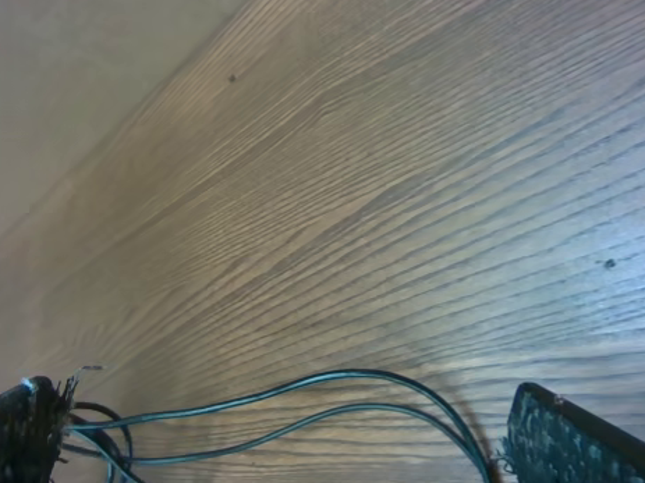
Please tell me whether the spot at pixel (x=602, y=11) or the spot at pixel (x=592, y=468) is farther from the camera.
The spot at pixel (x=602, y=11)
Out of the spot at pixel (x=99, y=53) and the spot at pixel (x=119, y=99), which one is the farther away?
The spot at pixel (x=119, y=99)
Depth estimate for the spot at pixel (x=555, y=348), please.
~24.2 centimetres
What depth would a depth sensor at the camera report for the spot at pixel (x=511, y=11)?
~28.2 centimetres
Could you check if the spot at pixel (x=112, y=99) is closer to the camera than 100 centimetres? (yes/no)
Yes
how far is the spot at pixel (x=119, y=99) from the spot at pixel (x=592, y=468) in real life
~59.8 centimetres
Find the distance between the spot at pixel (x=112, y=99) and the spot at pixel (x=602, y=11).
~50.9 centimetres
